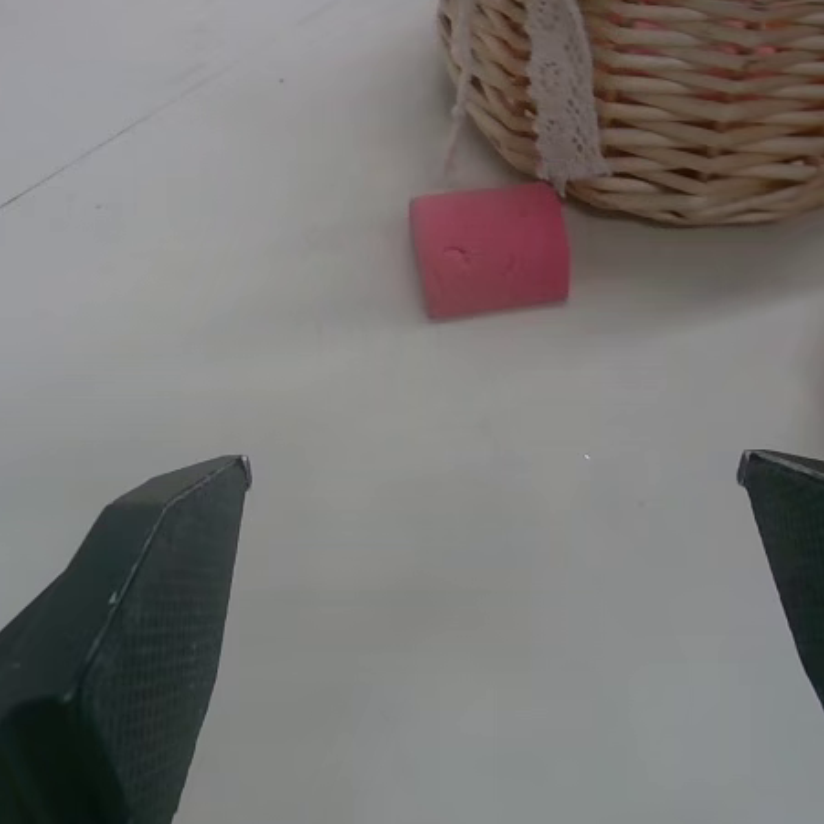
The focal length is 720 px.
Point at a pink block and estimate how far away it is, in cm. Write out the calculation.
Position in the image: (490, 247)
Opposite edges: (419, 260), (565, 238)
Size in the image = √((565 - 419)² + (260 - 238)²) = 148 px
Physical size ≈ 4.8 cm
Distance = focal length · physical size / size in the image = 720 · 4.8 / 148 = 23.4 cm
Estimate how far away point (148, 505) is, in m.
0.07
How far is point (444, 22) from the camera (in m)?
0.29
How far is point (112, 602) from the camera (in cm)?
6.1
